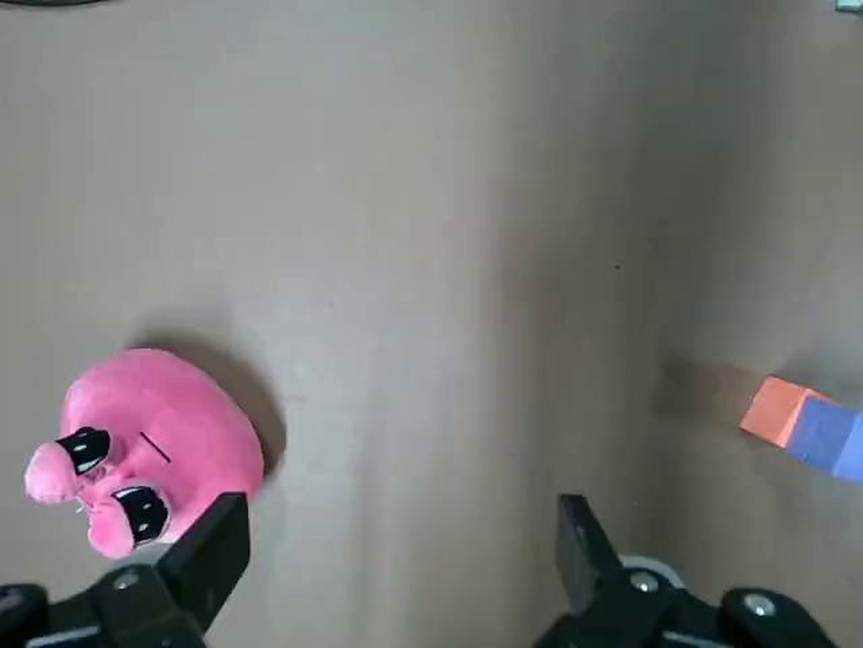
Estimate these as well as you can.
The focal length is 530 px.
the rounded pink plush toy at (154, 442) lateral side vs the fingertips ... Left.
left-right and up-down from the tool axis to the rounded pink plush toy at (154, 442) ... Left: 23.1 cm, down: 7.7 cm.
